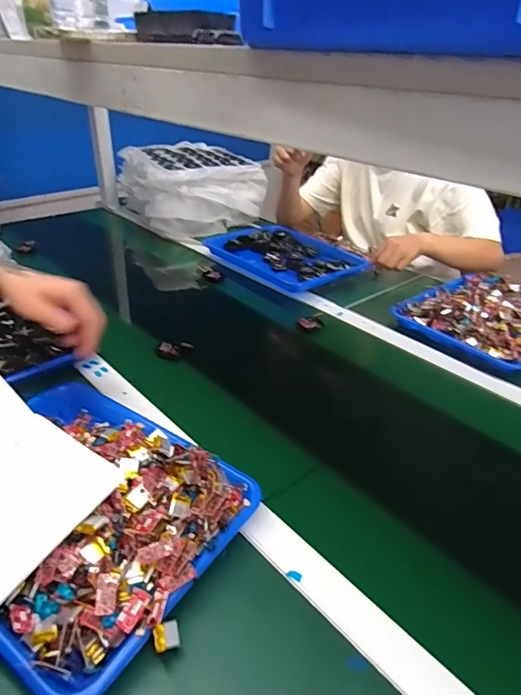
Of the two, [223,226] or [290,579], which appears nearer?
[290,579]

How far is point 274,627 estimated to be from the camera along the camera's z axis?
39.3cm

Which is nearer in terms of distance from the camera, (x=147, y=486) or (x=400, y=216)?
(x=147, y=486)

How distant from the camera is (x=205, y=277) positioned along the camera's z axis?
3.214 ft

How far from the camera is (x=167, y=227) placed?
48.02 inches

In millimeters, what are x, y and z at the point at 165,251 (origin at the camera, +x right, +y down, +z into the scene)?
(-236, -238, 1148)

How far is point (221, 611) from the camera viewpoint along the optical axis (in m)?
0.402

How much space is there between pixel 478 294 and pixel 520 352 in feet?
0.543

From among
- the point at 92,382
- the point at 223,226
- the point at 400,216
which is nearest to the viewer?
the point at 92,382

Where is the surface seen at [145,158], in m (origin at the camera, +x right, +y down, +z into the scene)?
(-0.296, -0.484, 1.191)

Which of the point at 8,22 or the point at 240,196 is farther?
the point at 240,196

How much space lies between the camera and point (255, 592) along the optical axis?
1.363 ft

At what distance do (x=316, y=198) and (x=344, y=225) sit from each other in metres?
0.114

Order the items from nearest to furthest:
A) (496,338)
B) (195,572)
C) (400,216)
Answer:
(195,572) → (496,338) → (400,216)

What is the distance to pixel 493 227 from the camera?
1038mm

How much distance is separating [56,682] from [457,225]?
3.526ft

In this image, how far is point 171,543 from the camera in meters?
0.404

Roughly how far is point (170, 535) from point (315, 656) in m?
0.154

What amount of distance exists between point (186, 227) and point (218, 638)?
1.058 m

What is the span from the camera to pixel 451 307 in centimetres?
82.5

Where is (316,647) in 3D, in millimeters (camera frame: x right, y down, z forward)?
(46, 246, 381)

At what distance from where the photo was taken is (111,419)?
23.35 inches

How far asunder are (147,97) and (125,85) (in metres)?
0.032
